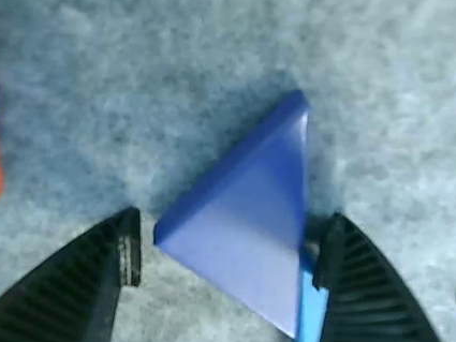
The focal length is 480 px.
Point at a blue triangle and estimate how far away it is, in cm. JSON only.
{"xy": [248, 197], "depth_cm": 10.6}
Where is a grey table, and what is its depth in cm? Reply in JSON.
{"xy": [173, 4], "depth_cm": 9.7}
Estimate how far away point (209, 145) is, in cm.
11.0
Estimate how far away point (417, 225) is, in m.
0.12
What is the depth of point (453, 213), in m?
0.12
